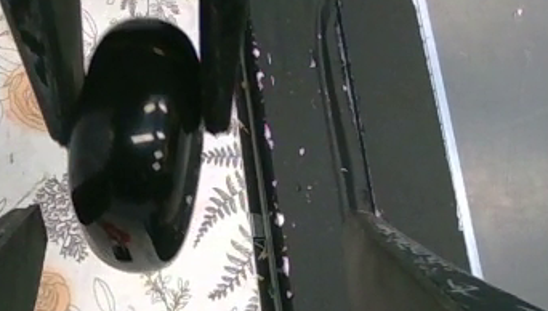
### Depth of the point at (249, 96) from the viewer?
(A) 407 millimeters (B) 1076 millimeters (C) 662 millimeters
A

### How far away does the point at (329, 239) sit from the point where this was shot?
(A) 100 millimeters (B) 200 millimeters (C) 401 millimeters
C

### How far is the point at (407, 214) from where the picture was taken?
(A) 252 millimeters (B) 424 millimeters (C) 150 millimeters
B

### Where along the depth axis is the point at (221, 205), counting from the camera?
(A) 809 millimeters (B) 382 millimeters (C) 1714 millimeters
B

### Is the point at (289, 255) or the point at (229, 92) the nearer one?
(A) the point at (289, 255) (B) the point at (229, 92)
B

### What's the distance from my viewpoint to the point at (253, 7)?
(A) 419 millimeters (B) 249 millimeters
A

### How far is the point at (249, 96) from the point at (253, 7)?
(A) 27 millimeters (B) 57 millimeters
B

